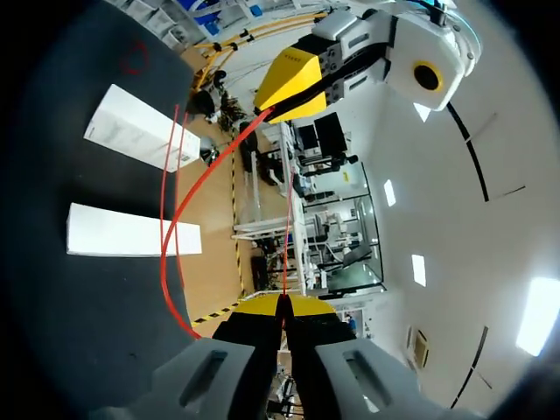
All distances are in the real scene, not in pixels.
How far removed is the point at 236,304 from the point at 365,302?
135.01 inches

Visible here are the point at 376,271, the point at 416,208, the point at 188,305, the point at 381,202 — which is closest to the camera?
the point at 188,305

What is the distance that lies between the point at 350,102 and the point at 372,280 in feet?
16.530

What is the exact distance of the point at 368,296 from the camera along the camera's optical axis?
397.5cm

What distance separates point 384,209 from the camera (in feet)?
15.391

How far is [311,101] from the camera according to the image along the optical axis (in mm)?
110

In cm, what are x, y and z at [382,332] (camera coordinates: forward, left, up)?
(337.5, -241.8, -293.0)

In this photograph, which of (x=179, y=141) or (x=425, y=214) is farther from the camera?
(x=425, y=214)

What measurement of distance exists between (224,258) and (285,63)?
1873 millimetres

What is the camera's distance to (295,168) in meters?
1.976

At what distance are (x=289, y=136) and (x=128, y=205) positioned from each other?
7.007ft

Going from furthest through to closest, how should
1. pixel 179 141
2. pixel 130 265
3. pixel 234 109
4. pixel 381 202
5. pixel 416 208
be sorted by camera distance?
pixel 381 202 > pixel 416 208 > pixel 234 109 > pixel 179 141 > pixel 130 265

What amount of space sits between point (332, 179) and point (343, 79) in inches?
232.40

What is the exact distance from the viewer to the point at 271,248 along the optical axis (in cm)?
285.8

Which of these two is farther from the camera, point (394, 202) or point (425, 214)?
point (394, 202)

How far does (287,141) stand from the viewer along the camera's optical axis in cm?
206.1

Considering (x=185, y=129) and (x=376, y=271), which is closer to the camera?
(x=185, y=129)

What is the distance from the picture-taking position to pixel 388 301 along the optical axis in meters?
3.702

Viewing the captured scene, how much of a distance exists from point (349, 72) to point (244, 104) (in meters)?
3.137

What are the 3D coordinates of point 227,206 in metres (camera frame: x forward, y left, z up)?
(2.029, 0.645, 0.092)

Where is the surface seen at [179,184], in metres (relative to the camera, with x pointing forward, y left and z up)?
(1.354, 0.878, 0.251)

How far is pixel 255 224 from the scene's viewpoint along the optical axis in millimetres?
1972

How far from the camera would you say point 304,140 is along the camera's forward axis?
2396 mm
